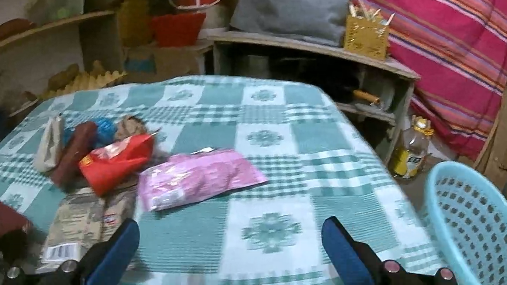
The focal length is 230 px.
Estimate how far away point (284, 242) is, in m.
0.174
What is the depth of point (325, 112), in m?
0.372
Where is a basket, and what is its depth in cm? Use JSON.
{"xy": [366, 37], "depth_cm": 59.2}
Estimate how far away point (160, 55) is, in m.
0.737
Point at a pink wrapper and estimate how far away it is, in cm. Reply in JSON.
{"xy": [186, 179], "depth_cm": 20.6}
